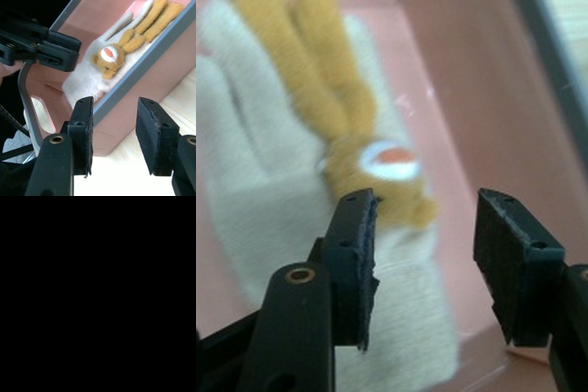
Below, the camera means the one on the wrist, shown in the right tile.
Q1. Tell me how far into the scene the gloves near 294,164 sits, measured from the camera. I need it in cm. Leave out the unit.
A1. 14.1

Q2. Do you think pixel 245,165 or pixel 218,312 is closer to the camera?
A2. pixel 245,165

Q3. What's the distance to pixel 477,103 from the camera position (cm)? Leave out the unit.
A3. 18.6

